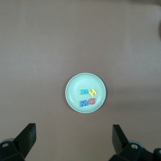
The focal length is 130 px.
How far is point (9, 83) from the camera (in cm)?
65.0
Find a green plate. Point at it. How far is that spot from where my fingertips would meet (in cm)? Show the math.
Where the fingertips would meet: at (74, 131), depth ≈ 16.4 cm
Green plate: at (78, 82), depth ≈ 65.7 cm
Forward = object depth - fingertip depth = 65.7 - 16.4 = 49.3 cm
Right of the fingertips ≈ -1.1 cm
Down from the fingertips ≈ -6.0 cm
Straight-line distance = √(forward² + right² + down²) = √(49.3² + (-1.1)² + (-6.0)²) = 49.7 cm
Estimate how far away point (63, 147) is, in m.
0.675
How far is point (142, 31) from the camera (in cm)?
66.1
